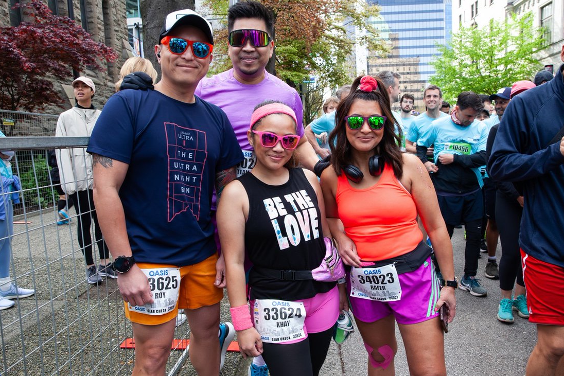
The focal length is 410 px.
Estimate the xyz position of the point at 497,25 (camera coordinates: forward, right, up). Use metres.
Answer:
(31.04, 16.32, 12.28)

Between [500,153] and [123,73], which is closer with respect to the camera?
[500,153]

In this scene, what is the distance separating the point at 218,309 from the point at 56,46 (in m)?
10.7

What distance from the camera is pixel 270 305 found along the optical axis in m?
2.03

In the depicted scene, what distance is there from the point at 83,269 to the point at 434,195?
2.25 metres

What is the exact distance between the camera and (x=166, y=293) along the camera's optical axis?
76.3 inches

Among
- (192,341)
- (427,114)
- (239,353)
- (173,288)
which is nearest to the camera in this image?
(173,288)

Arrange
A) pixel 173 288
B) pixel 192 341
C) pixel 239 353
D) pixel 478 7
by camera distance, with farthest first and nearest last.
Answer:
pixel 478 7 → pixel 239 353 → pixel 192 341 → pixel 173 288

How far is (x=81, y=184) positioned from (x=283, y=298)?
1252 millimetres

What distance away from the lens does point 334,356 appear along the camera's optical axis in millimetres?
3520

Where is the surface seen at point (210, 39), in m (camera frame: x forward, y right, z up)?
(2.12, -0.37, 0.76)

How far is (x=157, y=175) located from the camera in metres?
1.94

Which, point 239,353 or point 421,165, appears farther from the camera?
point 239,353

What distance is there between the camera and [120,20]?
18.6 meters

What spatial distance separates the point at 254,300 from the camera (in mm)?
2093

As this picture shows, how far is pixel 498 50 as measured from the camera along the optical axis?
31013 mm

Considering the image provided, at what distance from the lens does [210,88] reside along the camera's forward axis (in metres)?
2.67

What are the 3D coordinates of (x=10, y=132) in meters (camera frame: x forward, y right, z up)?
(9.59, -6.26, 1.28)

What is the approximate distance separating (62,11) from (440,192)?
1446cm

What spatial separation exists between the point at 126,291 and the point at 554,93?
2415 mm

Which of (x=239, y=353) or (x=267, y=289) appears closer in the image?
(x=267, y=289)

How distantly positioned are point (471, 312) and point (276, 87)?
10.5 ft

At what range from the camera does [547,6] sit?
3117 centimetres
